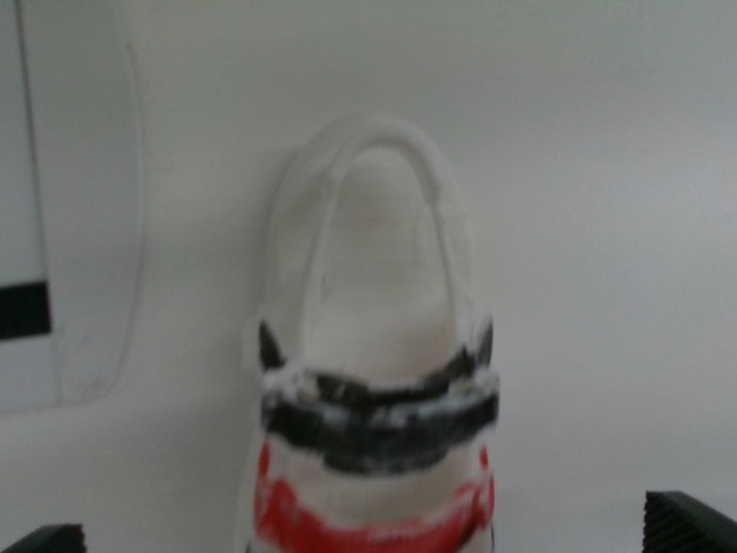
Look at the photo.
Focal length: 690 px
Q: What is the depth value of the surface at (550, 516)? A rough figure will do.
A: 184mm
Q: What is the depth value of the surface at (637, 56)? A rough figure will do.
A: 174mm
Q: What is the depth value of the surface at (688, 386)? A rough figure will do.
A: 180mm
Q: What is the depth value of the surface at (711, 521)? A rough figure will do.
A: 94mm
